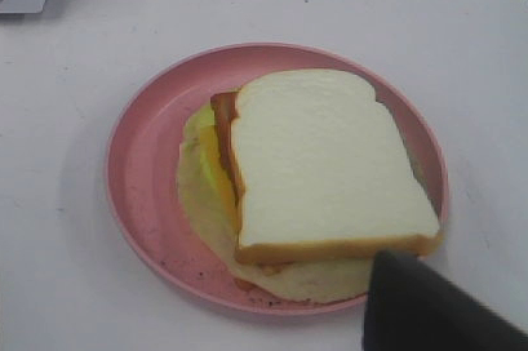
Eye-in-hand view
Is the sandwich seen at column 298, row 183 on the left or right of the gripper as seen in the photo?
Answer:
Right.
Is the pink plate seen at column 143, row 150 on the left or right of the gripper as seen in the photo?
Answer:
Left.
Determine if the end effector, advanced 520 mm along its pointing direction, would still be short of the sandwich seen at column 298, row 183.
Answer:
Nope.
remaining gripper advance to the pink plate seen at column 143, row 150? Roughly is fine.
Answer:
31 cm.
